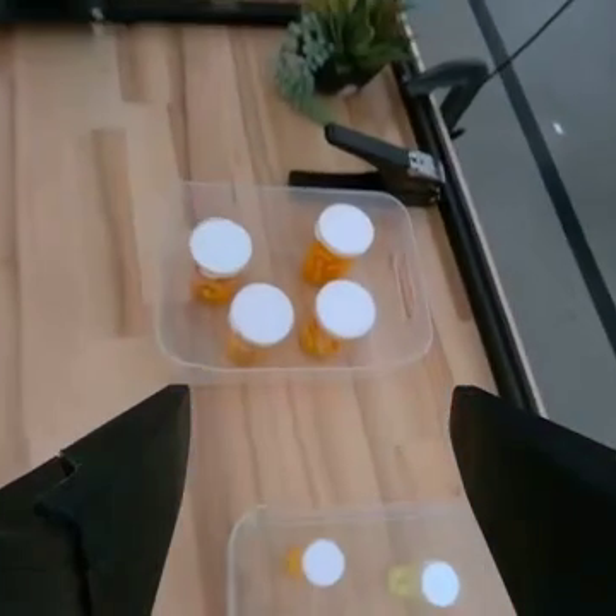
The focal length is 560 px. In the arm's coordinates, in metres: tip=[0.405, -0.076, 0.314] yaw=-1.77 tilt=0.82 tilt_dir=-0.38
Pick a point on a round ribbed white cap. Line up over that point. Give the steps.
Round ribbed white cap: pixel (322, 556)
Spot straight below the gripper: (203, 528)
Gap right in the image ≈ 0.069 m
Gap up in the image ≈ -0.020 m
Image right, in the arm's axes = (cos(yaw), sin(yaw)) = (cos(-1.77), sin(-1.77)) = (-0.198, -0.980)
Image up, in the arm's axes = (-sin(yaw), cos(yaw)) = (0.980, -0.198)
Move = gap right × image right + gap up × image up = 0.069 × (-0.198, -0.980) + (-0.020) × (0.980, -0.198) = (-0.033, -0.064) m
Goal = tip + move = (0.405, -0.076) + (-0.033, -0.064) = (0.372, -0.140) m
Length of the move = √((-0.033)² + (-0.064)²) = 0.072 m
Already lined up (within 0.02 m)? 0.072 ≥ 0.02, so no
